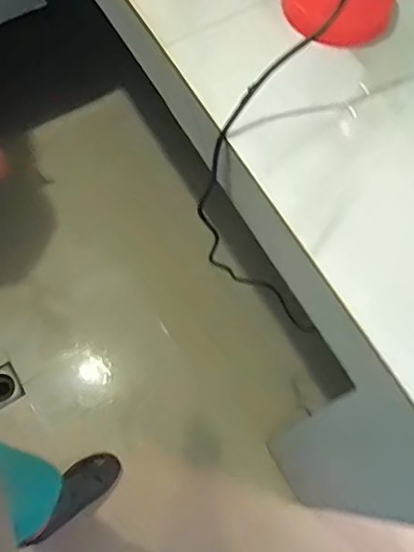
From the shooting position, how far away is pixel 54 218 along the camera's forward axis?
1.48 metres

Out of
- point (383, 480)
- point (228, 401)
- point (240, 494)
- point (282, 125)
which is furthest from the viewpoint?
point (228, 401)

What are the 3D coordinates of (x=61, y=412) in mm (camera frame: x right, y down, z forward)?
(-367, 345, 1299)

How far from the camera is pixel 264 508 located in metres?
1.30

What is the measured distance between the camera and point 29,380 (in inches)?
52.83

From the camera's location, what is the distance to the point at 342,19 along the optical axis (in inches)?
24.12

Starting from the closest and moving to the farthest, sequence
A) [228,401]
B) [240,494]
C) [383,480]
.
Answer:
[383,480] → [240,494] → [228,401]

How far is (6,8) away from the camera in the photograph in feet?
4.01

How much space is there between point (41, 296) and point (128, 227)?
0.32 metres

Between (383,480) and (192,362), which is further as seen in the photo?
(192,362)

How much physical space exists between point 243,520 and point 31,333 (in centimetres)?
78.5

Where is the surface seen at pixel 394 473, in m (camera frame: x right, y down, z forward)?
(0.328, 0.348, 0.904)

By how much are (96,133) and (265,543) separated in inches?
46.44

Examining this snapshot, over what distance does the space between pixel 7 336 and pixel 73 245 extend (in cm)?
32.4

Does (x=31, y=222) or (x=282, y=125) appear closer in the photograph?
(x=282, y=125)

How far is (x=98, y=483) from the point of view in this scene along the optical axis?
47.35 inches

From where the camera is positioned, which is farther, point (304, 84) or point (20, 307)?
point (20, 307)

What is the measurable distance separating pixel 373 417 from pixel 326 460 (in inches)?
5.30

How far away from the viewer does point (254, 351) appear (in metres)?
1.48

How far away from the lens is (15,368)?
1360 mm

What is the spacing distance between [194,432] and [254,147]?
1062mm

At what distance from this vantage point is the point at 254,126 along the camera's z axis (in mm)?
566

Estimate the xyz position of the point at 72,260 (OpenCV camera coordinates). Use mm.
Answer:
(-389, -43, 1514)
